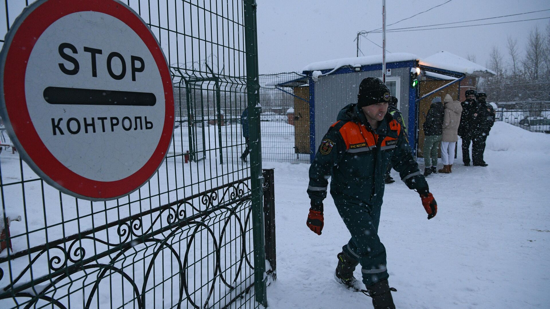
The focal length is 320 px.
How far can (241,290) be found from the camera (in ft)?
9.48

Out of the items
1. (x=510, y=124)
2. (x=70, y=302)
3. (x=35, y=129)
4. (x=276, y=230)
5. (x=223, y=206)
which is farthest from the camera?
(x=510, y=124)

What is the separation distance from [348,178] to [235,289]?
136 centimetres

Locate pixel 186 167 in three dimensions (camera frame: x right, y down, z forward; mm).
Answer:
(-817, 120, 2914)

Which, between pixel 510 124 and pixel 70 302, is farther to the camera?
pixel 510 124

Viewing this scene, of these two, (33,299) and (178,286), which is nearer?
(33,299)

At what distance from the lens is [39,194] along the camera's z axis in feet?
24.3

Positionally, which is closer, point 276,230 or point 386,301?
point 386,301

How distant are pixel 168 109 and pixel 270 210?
1.74 meters

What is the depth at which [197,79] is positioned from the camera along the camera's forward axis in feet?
6.71

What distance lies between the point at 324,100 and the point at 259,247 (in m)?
7.48

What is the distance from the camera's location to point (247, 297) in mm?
2863

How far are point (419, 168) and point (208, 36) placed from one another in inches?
343

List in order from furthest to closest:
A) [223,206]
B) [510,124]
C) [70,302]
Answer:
[510,124] → [70,302] → [223,206]

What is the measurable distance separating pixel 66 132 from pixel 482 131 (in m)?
9.60

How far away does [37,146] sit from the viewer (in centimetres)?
115

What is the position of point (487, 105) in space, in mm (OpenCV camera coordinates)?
(5857, -1359, 8695)

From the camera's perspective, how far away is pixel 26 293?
4.22 ft

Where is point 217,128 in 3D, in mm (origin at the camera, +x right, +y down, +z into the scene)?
(-510, -229, 2795)

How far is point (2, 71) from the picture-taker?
1.03 metres

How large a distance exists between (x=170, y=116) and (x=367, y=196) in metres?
1.85

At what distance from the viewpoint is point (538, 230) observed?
4.52 meters

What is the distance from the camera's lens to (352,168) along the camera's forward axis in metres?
2.76
